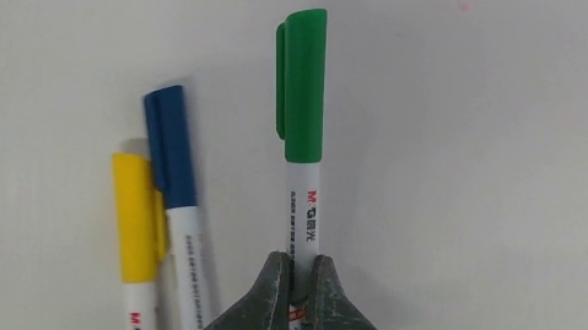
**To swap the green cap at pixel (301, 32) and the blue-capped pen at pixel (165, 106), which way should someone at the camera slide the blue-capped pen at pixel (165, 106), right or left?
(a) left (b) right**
b

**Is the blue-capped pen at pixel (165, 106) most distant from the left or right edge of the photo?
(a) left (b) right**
b

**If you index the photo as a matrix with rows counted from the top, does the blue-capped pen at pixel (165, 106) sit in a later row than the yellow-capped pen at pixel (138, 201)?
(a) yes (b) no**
b

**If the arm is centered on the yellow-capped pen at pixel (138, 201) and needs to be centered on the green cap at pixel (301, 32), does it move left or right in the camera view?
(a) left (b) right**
b

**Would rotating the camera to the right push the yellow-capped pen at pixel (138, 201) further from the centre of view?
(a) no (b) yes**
b

